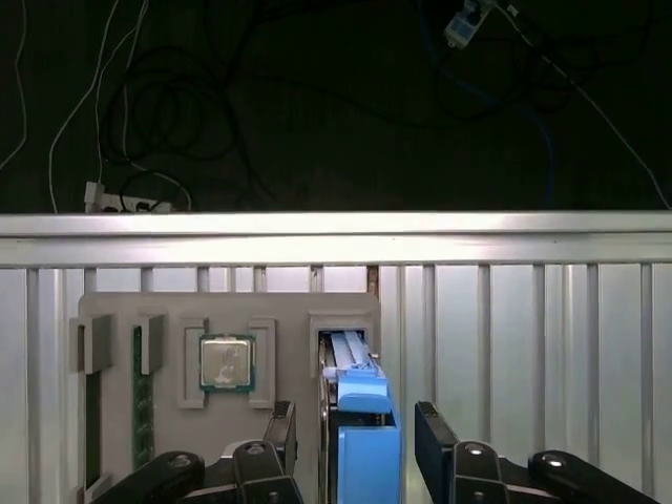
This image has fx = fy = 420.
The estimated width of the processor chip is three centimetres.
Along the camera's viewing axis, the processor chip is twenty-seven centimetres out.
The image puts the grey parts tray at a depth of twenty-eight centimetres.
